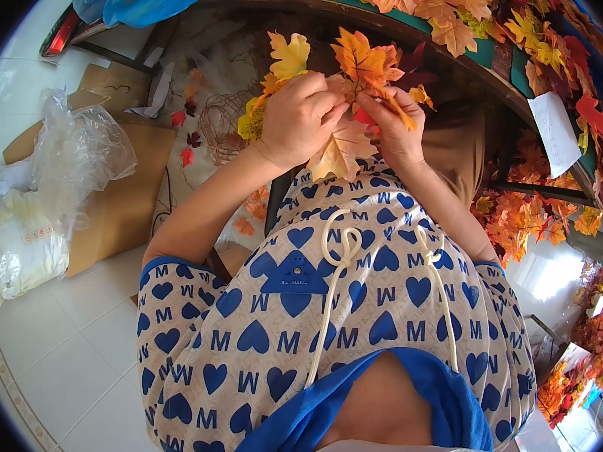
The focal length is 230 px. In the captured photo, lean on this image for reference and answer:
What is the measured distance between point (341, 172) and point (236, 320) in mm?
217

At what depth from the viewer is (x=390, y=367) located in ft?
0.50

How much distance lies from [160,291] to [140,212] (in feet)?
3.73

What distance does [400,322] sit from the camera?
17.2 centimetres

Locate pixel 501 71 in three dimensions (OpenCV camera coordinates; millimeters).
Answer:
(307, -244, 195)

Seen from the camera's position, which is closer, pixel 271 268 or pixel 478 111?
pixel 271 268

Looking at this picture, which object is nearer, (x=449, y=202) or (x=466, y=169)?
(x=449, y=202)

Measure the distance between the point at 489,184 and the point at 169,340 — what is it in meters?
1.16

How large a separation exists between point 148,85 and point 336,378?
1733 millimetres

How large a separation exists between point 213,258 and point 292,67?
313 mm

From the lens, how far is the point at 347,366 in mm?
140

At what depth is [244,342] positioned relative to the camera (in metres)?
0.17

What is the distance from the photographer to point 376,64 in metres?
0.21

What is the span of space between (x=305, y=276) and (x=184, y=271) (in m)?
0.17

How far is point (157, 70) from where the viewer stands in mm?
1060

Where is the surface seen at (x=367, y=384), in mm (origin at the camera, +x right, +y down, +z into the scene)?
(49, 122, 144)

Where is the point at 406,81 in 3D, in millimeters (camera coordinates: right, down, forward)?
(142, -200, 251)

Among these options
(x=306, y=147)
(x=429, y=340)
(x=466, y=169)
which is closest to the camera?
(x=429, y=340)

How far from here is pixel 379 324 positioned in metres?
0.17

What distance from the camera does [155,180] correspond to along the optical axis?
3.614ft

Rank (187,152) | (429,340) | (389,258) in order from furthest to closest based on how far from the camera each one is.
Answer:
(187,152) > (389,258) > (429,340)

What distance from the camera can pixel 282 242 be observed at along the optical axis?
23.1cm

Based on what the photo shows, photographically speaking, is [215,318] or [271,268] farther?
[271,268]
